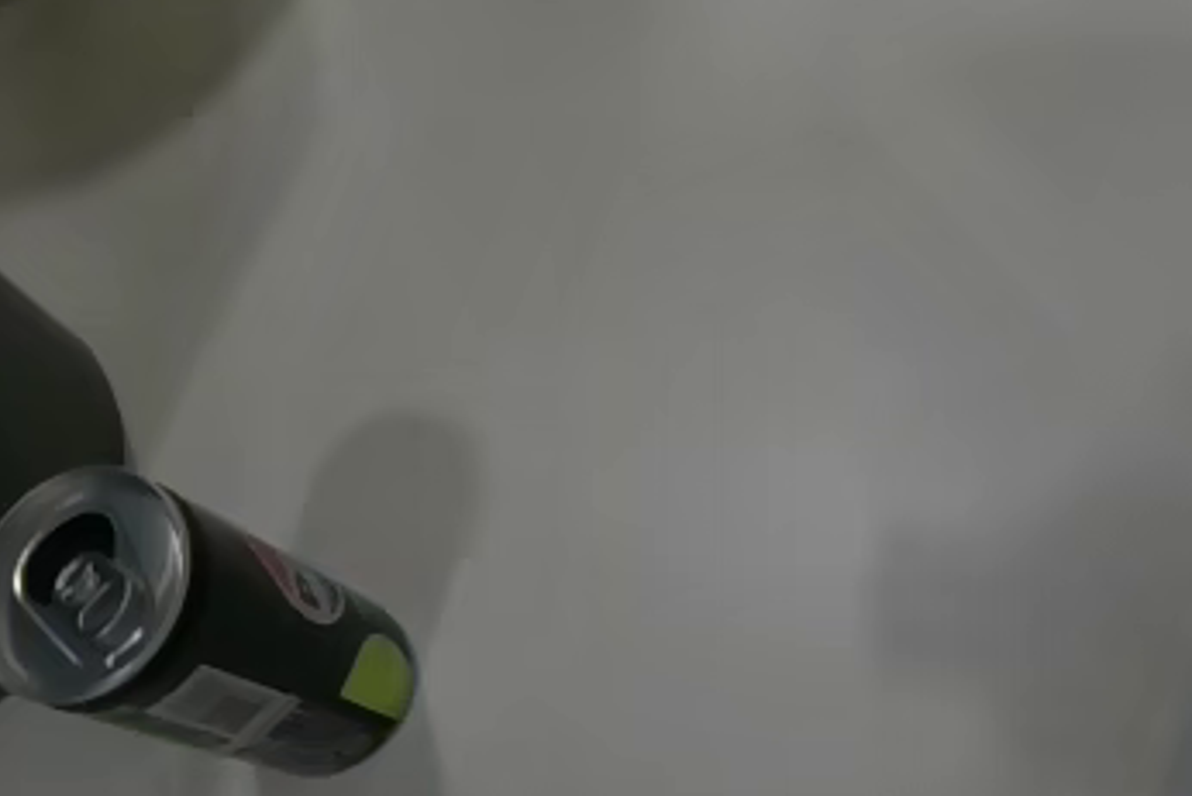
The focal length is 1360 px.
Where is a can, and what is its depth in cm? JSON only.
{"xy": [94, 594], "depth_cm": 28.2}
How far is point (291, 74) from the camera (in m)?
0.447
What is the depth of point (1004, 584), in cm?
34.8
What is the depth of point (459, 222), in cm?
41.5
